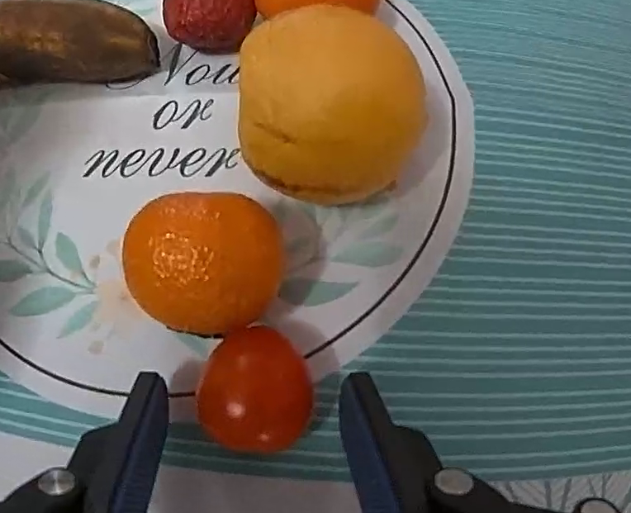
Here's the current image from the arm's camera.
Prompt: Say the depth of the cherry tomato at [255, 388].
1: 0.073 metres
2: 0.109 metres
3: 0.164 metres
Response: 2

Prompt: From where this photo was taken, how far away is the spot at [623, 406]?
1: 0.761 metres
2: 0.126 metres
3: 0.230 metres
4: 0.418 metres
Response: 2

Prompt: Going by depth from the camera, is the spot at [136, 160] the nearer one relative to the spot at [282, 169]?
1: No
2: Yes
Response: 1

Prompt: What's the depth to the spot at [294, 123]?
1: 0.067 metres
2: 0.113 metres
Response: 2

